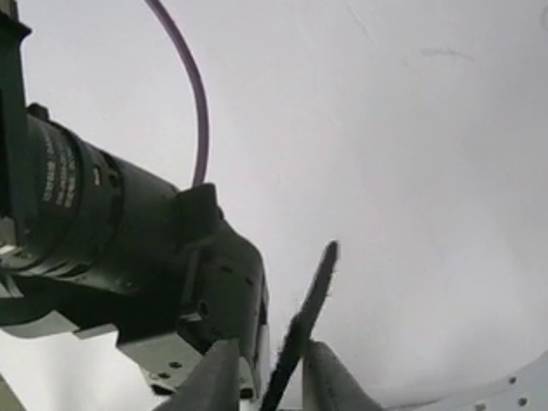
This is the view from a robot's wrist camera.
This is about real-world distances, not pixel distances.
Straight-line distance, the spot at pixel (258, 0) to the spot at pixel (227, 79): 0.082 metres.
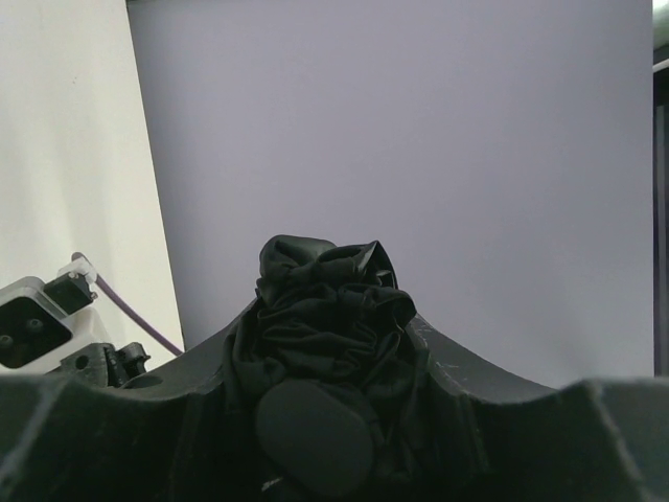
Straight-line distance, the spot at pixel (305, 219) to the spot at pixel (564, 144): 0.520 metres.
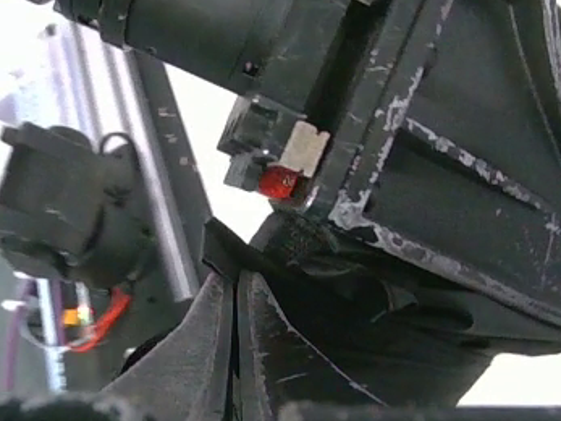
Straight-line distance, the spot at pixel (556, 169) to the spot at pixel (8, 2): 0.639 metres.
